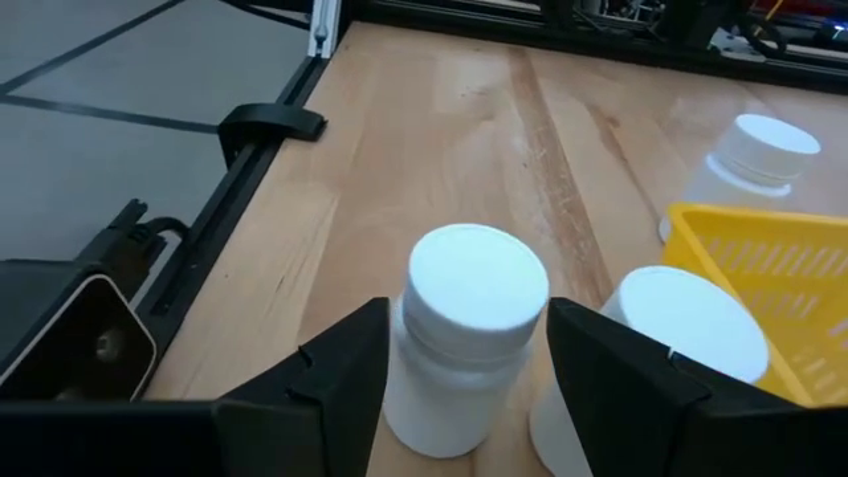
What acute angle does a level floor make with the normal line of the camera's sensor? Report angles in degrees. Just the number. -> 43
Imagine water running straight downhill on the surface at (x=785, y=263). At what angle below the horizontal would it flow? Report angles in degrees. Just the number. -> 74
